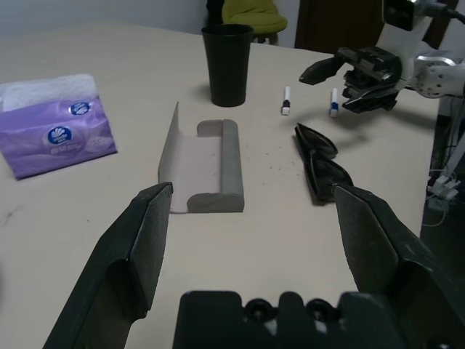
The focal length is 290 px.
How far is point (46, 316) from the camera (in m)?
0.209
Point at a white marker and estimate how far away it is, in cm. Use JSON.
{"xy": [286, 105], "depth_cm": 46.9}
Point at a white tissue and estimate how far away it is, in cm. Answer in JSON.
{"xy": [18, 94], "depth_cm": 33.2}
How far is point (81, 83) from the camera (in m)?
0.359
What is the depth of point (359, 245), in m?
0.099
